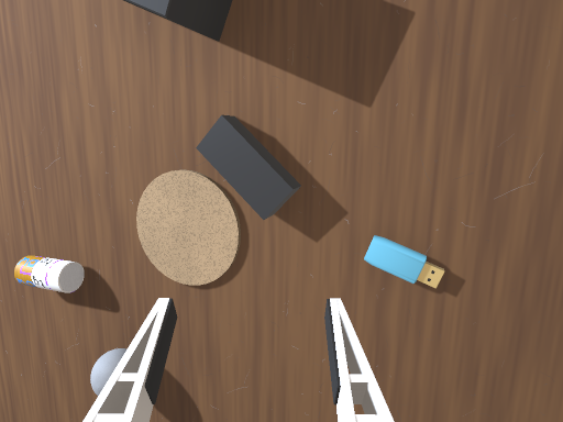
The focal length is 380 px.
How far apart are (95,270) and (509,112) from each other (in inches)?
12.74

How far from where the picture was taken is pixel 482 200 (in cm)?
21.5

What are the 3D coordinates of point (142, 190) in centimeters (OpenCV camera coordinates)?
(-10.7, -1.6, 29.3)

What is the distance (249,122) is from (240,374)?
0.624 ft

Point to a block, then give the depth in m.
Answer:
(247,166), 0.240 m

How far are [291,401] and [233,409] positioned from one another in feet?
0.172

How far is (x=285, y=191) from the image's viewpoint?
0.235 m

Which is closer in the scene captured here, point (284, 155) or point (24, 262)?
point (284, 155)

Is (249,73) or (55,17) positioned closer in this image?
(249,73)

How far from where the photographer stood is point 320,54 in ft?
0.754

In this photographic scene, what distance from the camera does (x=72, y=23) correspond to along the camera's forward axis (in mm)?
286

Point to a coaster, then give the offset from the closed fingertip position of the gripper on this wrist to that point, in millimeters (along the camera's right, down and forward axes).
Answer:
(188,226), offset (-58, -22, 148)

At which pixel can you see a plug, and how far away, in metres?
[403, 262], 0.228 metres

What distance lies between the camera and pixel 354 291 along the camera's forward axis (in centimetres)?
25.1

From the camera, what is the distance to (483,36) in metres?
0.201

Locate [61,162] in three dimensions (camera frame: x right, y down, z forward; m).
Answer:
(-0.183, -0.041, 0.316)

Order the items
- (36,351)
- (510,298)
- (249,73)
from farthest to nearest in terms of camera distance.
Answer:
1. (36,351)
2. (249,73)
3. (510,298)

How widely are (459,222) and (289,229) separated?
0.343 ft

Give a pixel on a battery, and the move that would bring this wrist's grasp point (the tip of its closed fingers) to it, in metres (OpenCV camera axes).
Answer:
(50, 274), offset (-0.177, 0.018, 0.178)

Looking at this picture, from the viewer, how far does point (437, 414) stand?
0.814 ft

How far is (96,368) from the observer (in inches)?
11.76
